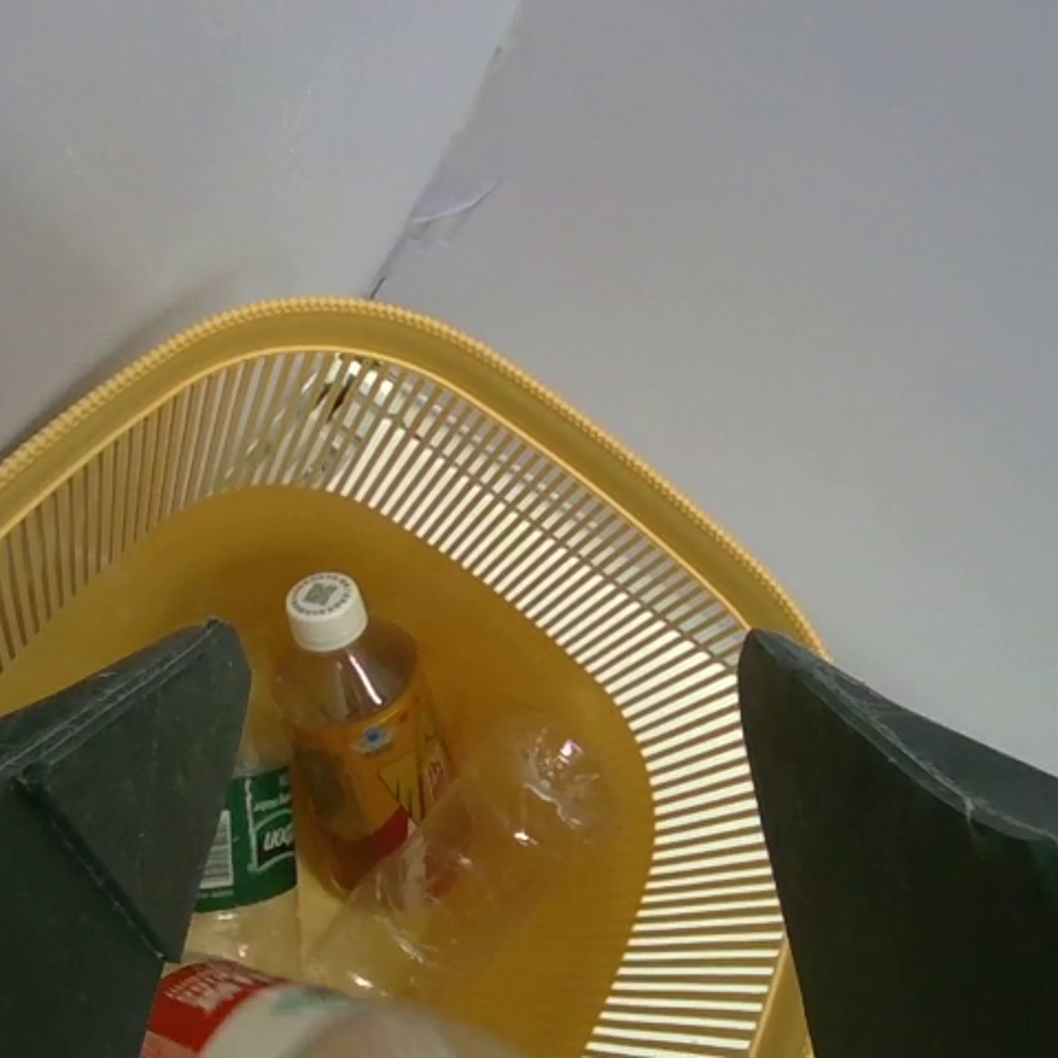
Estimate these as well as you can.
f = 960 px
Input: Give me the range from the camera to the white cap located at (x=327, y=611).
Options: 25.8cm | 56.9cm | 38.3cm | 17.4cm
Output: 38.3cm
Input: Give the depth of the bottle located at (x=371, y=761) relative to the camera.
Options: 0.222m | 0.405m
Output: 0.405m
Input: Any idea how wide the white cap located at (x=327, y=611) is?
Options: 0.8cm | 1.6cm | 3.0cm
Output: 3.0cm
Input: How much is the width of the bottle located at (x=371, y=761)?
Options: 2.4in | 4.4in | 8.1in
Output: 2.4in
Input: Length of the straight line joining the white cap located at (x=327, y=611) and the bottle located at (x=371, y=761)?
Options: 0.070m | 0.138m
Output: 0.070m
